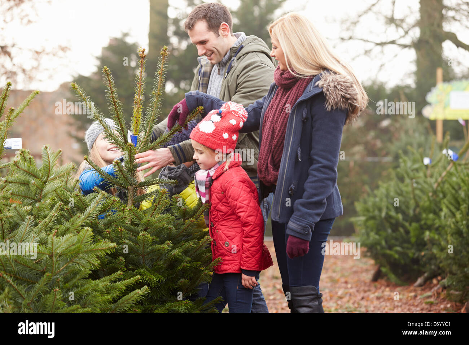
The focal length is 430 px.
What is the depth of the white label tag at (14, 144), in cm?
235.0
